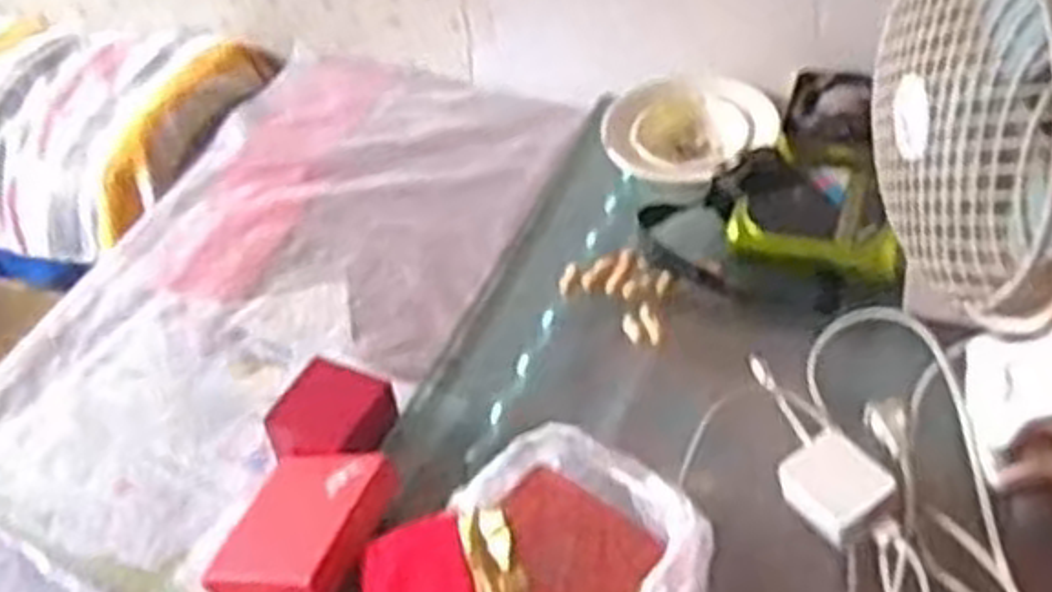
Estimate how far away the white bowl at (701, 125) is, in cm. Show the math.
Edge pixels: (599, 132), (781, 132)
Physical size ≈ 14.7 cm
Size in pixels = 781 - 599 = 182 px
Focal length ≈ 1220 px
Depth = focal length × physical size / size in pixels = 1220 × 14.7 / 182 = 98.5 cm
